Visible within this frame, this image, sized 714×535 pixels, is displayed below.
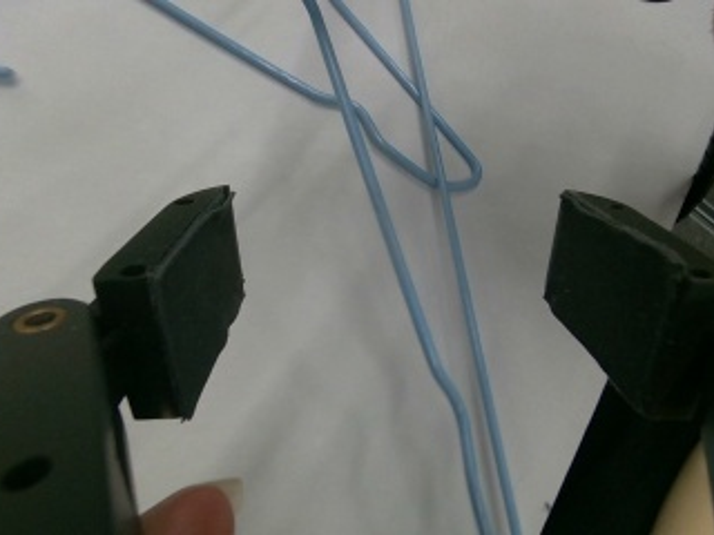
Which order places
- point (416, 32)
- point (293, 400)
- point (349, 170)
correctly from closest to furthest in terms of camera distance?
point (293, 400), point (349, 170), point (416, 32)

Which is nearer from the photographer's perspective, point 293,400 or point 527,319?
point 293,400

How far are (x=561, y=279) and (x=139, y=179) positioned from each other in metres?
0.169

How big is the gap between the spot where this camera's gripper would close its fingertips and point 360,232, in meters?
0.111

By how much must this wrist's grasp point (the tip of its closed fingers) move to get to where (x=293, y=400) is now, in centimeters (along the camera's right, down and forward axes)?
(-3.1, 5.5, 7.7)

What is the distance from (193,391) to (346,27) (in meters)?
0.233

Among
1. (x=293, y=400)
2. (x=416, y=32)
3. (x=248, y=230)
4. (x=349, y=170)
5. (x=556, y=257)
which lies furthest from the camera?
(x=416, y=32)

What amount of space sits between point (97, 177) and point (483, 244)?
0.563 ft

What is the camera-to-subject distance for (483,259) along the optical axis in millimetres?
229

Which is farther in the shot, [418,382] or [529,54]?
[529,54]

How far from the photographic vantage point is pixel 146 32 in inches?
9.01

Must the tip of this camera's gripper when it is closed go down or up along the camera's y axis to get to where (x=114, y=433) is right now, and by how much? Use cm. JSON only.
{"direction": "down", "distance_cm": 2.4}

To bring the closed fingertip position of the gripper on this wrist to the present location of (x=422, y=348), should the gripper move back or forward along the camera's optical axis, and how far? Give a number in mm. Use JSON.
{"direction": "forward", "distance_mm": 98}

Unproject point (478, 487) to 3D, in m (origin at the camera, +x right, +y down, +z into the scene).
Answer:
(0.048, 0.087, 0.189)

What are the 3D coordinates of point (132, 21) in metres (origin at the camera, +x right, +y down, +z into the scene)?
(-0.105, -0.116, 0.229)

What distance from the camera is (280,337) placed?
0.631ft

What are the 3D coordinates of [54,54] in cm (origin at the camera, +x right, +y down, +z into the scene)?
(-13.2, -9.3, 21.3)

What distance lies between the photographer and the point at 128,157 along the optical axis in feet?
0.670

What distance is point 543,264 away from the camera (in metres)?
0.237

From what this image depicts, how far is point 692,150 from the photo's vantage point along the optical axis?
0.294m

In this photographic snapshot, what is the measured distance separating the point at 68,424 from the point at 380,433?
14.9cm

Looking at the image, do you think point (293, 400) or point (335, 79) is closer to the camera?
point (293, 400)

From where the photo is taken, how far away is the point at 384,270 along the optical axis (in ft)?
0.703

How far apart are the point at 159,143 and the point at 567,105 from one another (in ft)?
0.739

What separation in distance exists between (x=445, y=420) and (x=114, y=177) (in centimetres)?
16.7

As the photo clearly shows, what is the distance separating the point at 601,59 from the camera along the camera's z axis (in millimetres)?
304

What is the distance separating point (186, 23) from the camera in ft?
0.773
